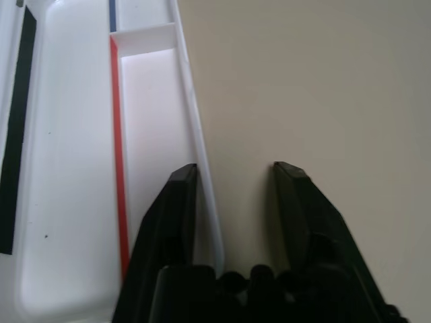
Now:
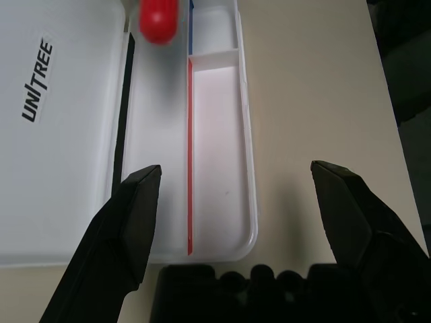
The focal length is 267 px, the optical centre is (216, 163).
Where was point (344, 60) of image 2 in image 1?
out of view
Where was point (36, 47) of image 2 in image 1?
out of view
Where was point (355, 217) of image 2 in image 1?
on the gripper
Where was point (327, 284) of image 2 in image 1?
on the gripper
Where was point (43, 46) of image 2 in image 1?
out of view
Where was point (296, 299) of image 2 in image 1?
on the gripper
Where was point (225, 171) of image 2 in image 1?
hidden
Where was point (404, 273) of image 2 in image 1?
on the gripper
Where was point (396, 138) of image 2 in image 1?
out of view
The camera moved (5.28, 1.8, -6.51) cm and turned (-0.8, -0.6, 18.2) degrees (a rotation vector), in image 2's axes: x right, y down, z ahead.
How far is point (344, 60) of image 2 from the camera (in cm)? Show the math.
In image 1: out of view, so can't triangulate
Depth by eye ≈ 19.7 cm
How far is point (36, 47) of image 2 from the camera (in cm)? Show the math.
In image 1: out of view, so can't triangulate
Depth by eye ≈ 15.1 cm
